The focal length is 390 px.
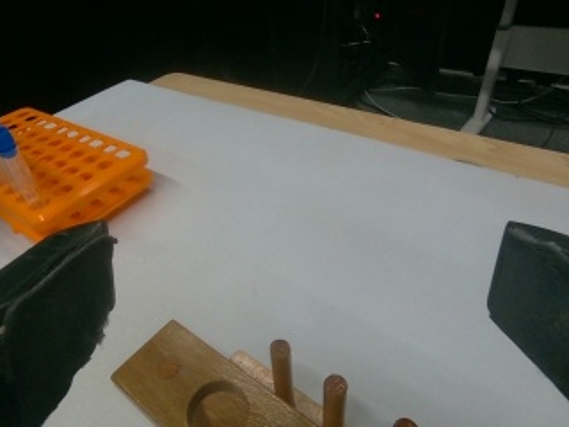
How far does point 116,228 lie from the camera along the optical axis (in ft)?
1.17

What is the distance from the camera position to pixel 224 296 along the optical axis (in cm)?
28.9

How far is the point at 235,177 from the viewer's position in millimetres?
408

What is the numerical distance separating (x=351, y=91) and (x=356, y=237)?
1674mm

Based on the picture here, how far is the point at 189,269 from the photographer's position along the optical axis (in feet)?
1.02

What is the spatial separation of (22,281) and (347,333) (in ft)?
0.75

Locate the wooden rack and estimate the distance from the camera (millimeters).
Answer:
(187, 381), 150 millimeters

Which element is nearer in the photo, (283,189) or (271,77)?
(283,189)

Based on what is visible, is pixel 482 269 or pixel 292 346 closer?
pixel 292 346

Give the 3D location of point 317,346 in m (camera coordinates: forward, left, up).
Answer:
(0.255, -0.021, -0.087)

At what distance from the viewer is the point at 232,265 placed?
1.023 ft

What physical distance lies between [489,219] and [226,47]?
4.930 ft

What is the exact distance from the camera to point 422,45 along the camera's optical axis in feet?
5.54

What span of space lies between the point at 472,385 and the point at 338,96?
65.63 inches

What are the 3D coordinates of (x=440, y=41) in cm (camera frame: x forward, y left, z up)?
(153.3, -60.2, 66.7)

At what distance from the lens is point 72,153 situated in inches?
14.80

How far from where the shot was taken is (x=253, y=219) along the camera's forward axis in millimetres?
354
